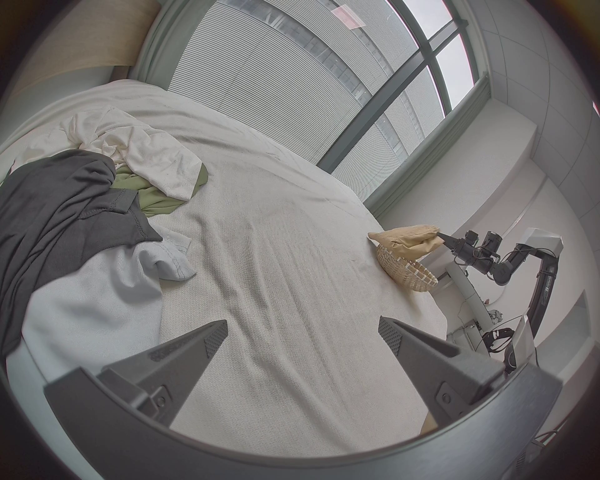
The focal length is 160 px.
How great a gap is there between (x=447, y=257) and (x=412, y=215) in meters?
0.875

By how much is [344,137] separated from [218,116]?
1.035 m

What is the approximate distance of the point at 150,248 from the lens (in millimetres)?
116

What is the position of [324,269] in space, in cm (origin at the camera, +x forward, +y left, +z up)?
(32.5, -5.2, -5.9)

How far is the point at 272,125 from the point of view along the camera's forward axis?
3.337 ft

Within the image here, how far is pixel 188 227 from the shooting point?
0.194 metres

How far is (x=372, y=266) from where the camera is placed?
486 millimetres

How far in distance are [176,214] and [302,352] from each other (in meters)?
0.253

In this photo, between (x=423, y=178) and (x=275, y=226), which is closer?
(x=275, y=226)

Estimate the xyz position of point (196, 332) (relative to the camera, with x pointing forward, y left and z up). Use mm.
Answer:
(67, 53, -47)

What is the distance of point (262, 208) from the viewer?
1.084 ft

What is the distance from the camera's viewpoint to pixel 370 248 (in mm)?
595

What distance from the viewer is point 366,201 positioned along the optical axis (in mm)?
1776

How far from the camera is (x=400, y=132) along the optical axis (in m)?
1.236

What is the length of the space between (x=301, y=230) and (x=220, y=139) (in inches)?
15.44

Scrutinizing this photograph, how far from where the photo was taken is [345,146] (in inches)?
48.65

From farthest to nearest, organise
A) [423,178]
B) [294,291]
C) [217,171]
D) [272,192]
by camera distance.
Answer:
1. [423,178]
2. [272,192]
3. [217,171]
4. [294,291]

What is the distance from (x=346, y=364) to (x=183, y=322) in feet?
0.721

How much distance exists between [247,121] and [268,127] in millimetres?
157

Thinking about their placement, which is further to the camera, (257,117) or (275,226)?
(257,117)

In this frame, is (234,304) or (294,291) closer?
(234,304)

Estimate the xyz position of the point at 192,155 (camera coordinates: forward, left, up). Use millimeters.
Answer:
(257, 207, 165)

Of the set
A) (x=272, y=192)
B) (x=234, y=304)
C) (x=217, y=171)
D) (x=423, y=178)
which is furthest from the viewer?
(x=423, y=178)
